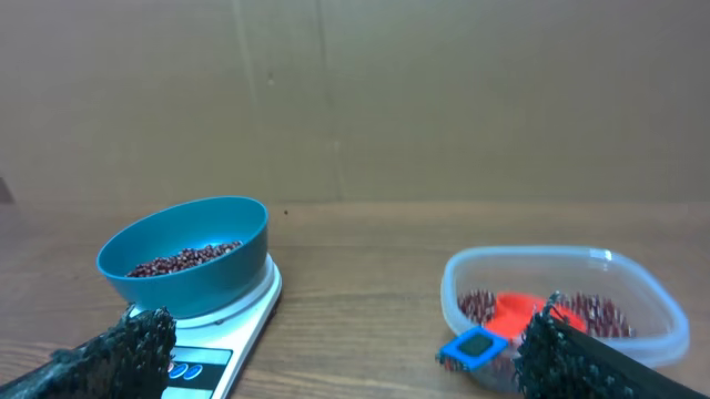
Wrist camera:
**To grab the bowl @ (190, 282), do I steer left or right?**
Left, judging by the image.

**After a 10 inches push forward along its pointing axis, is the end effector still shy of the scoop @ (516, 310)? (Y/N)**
N.

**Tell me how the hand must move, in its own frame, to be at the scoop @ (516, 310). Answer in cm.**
Move the gripper 12.9 centimeters to the right, 12.8 centimeters down and 15.0 centimeters forward.

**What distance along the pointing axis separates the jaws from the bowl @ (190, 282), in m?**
Estimated 0.178 meters.

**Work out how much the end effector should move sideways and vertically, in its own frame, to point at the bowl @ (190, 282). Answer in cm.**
The in-plane displacement from the gripper axis to the bowl @ (190, 282) amounts to 14.0 centimeters to the left and 12.3 centimeters down.

